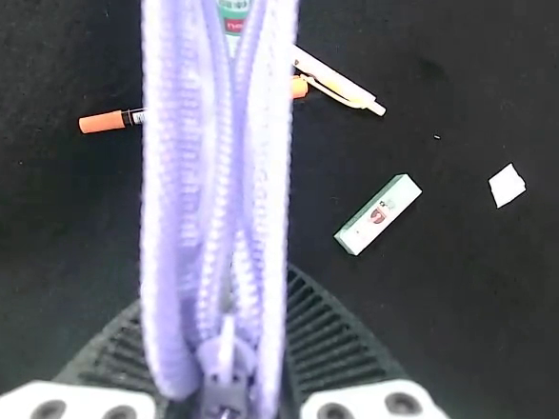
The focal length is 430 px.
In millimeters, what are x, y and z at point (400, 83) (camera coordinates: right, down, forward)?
(81, -85, 291)

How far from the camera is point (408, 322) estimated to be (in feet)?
0.968

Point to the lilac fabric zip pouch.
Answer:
(218, 159)

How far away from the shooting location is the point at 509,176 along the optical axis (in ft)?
0.992

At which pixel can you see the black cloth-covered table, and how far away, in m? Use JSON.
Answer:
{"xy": [480, 63], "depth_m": 0.299}

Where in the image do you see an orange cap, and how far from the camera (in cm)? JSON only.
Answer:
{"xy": [119, 120], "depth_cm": 26.7}

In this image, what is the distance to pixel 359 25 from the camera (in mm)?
287

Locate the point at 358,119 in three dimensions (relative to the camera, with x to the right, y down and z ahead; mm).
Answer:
(53, -60, 288)

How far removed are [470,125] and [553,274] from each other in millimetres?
120

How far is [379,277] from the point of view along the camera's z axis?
0.292 meters

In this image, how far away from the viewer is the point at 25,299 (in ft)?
0.874

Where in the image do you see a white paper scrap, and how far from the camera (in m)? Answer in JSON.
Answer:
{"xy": [508, 186], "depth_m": 0.302}

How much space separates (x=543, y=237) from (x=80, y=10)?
1.119 feet

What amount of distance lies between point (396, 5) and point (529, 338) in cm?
24.6

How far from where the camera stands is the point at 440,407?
0.300 metres

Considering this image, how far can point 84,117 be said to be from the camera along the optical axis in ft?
0.873

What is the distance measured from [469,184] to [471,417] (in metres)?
0.159

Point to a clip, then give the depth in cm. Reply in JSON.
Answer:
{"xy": [342, 90], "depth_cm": 27.9}

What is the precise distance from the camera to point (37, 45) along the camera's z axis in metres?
0.259
